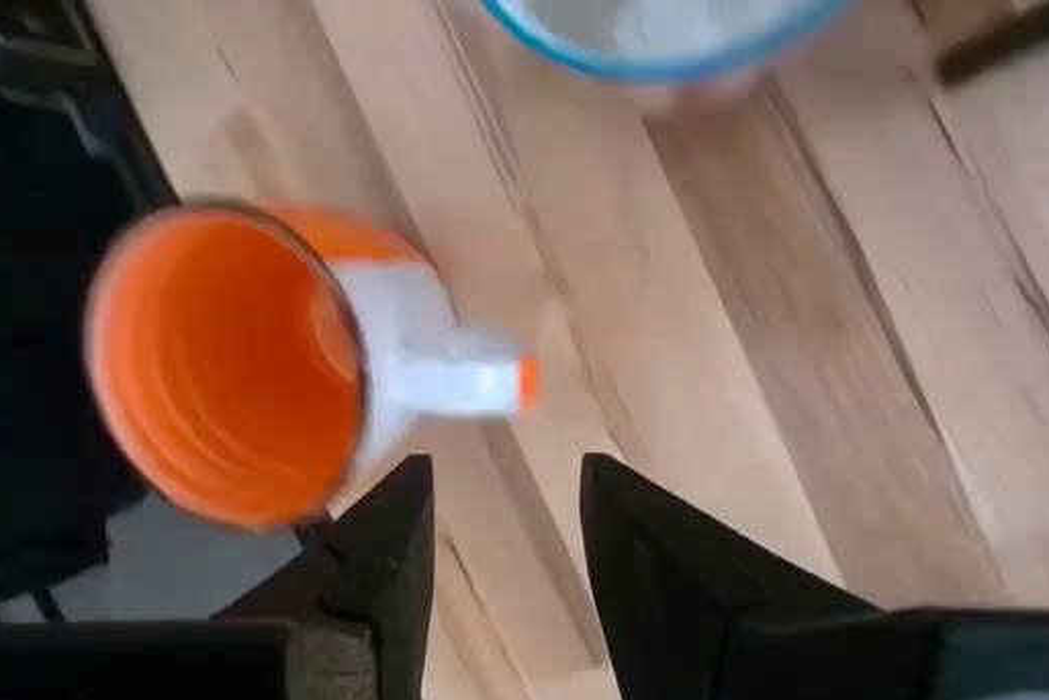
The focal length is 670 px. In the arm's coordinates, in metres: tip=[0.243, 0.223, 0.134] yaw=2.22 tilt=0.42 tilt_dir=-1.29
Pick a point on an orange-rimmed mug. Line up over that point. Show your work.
Orange-rimmed mug: pixel (277, 340)
Going straight down, the gripper lands at: (629, 344)
Offset right in the image ≈ -0.116 m
Offset up in the image ≈ 0.001 m
Image right, in the arm's axes = (cos(yaw), sin(yaw)) = (cos(2.22), sin(2.22)) = (-0.605, 0.797)
Image up, in the arm's axes = (-sin(yaw), cos(yaw)) = (-0.797, -0.605)
Move = offset right · image right + offset up · image up = -0.116 · (-0.605, 0.797) + 0.001 · (-0.797, -0.605) = (0.069, -0.093) m
Goal = tip + move = (0.243, 0.223) + (0.069, -0.093) = (0.312, 0.130) m
Length of the move = √(0.069² + (-0.093)²) = 0.116 m
Already lined up (within 0.02 m)? 0.116 ≥ 0.02, so no
